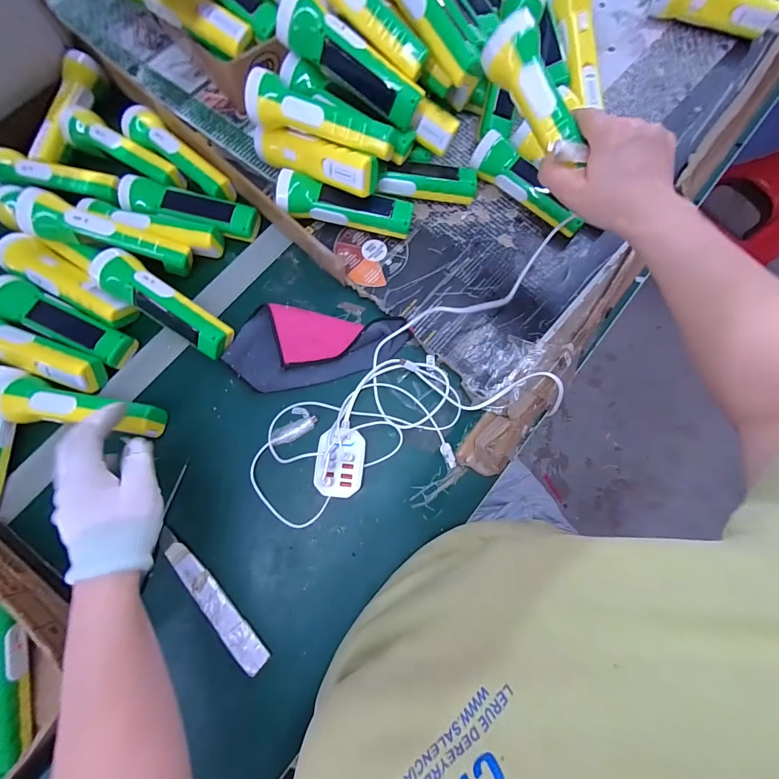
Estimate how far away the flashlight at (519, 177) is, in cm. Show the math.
Opposite edges: (477, 144), (573, 236)
True size: about 17.3 cm
Size in the image = sqrt((573 - 477)^2 + (236 - 144)^2) = 133 px
Focal length: about 360 px
Distance from the camera = focal length * true size / size in the image = 360 * 17.3 / 133 = 46.8 cm
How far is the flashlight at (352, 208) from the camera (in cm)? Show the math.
Opposite edges: (275, 188), (411, 225)
True size: about 17.8 cm
Size in the image = sqrt((411 - 275)^2 + (225 - 188)^2) = 141 px
Distance from the camera = focal length * true size / size in the image = 360 * 17.8 / 141 = 45.4 cm
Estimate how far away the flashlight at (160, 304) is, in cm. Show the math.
Opposite edges: (94, 257), (228, 347)
True size: about 19.0 cm
Size in the image = sqrt((228 - 94)^2 + (347 - 257)^2) = 161 px
Distance from the camera = focal length * true size / size in the image = 360 * 19.0 / 161 = 42.5 cm
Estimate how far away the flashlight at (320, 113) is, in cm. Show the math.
Opposite edges: (244, 88), (394, 154)
True size: about 18.3 cm
Size in the image = sqrt((394 - 244)^2 + (154 - 88)^2) = 164 px
Distance from the camera = focal length * true size / size in the image = 360 * 18.3 / 164 = 40.2 cm
